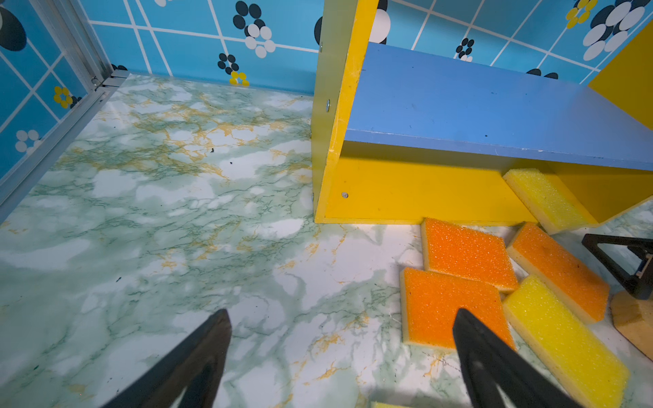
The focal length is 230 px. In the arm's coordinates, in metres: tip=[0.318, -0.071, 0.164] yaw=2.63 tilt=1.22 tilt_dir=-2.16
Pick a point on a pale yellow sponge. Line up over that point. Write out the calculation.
Pale yellow sponge: pixel (586, 367)
Going straight down, the gripper lands at: (302, 371)
Gap right in the picture: about 0.294 m
Gap up in the picture: about 0.007 m
Picture right, in the arm's axes = (cos(yaw), sin(yaw)) = (cos(2.63), sin(2.63)) = (-0.872, 0.490)
Picture up, in the arm's axes = (-sin(yaw), cos(yaw)) = (-0.490, -0.872)
Move = gap right * picture right + gap up * picture up = 0.294 * (-0.872, 0.490) + 0.007 * (-0.490, -0.872) = (-0.260, 0.138) m
Target = tip + move = (0.318, -0.071) + (-0.260, 0.138) = (0.058, 0.067) m
Distance to move = sqrt((-0.260)^2 + 0.138^2) = 0.294 m
Lined up already (within 0.02 m)? 0.294 >= 0.02, so no
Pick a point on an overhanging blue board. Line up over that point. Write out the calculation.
Overhanging blue board: pixel (429, 101)
Going straight down, the gripper lands at: (302, 371)
Gap right in the picture: about 0.108 m
Gap up in the picture: about 0.221 m
Picture right, in the arm's axes = (cos(yaw), sin(yaw)) = (cos(2.63), sin(2.63)) = (-0.872, 0.490)
Picture up, in the arm's axes = (-sin(yaw), cos(yaw)) = (-0.490, -0.872)
Move = gap right * picture right + gap up * picture up = 0.108 * (-0.872, 0.490) + 0.221 * (-0.490, -0.872) = (-0.202, -0.140) m
Target = tip + move = (0.318, -0.071) + (-0.202, -0.140) = (0.116, -0.211) m
Distance to move = sqrt((-0.202)^2 + (-0.140)^2) = 0.246 m
Lined up already (within 0.02 m)? 0.246 >= 0.02, so no
